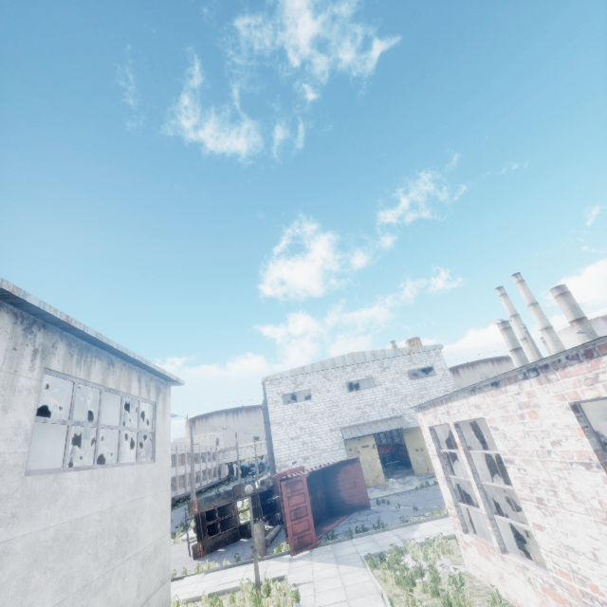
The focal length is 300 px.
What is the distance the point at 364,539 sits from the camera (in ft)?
47.6

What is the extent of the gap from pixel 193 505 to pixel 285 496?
690cm

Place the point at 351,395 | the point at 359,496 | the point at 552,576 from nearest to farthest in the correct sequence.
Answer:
the point at 552,576
the point at 359,496
the point at 351,395

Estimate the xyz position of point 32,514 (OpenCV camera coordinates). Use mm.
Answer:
(-5099, 3974, 5715)

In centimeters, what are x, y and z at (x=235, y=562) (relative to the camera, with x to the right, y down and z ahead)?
(-323, 1235, 1445)

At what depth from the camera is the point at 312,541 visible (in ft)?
47.8

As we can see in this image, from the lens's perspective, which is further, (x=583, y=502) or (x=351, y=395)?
(x=351, y=395)

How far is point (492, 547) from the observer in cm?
813

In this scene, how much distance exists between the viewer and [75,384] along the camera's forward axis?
24.6 feet

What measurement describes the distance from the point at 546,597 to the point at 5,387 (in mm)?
11578

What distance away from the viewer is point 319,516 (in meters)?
18.6

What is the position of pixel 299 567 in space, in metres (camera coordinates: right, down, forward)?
(-0.18, 11.05, 12.70)

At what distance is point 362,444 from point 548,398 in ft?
80.0

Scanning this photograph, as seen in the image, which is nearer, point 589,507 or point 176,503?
point 589,507

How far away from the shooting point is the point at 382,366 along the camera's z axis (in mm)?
31094

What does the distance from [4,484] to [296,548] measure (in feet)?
42.8

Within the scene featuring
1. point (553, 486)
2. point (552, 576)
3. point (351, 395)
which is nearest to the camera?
point (553, 486)

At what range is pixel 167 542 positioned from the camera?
10.6m

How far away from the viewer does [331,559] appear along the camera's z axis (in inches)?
508

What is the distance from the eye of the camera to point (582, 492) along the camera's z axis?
5109 millimetres

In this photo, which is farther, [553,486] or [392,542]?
[392,542]

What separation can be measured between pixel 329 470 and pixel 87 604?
651 inches

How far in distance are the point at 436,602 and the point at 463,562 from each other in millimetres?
2639
